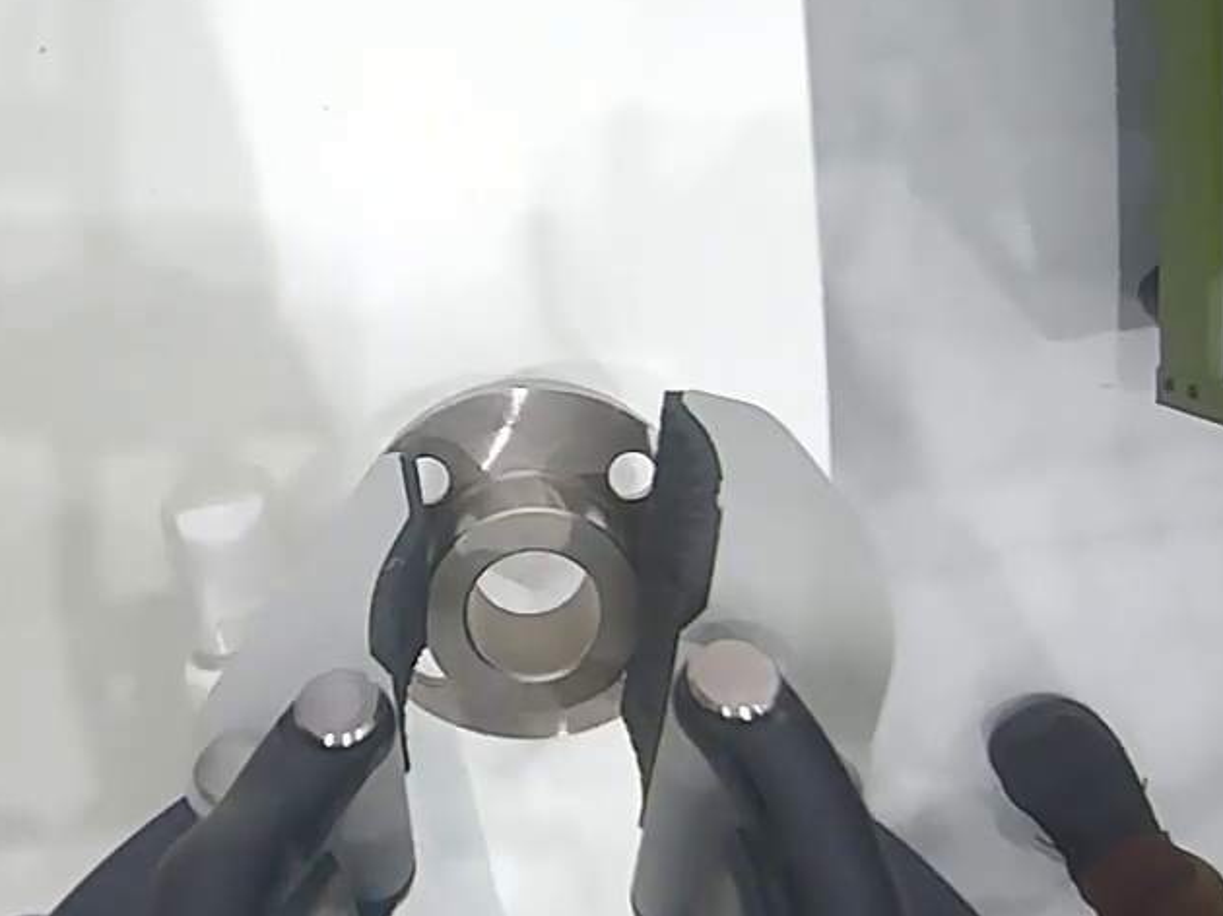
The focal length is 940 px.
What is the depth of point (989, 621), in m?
0.84
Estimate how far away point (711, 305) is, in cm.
16.0
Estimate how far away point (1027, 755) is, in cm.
84.0
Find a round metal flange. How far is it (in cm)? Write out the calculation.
Position in the image: (532, 645)
Edges: (498, 733), (526, 381)
Size in pixels = √((526 − 498)² + (733 − 381)²) = 353 px
Real size ≈ 5.0 cm
Depth = focal length × real size / size in pixels = 940 × 5.0 / 353 = 13.3 cm
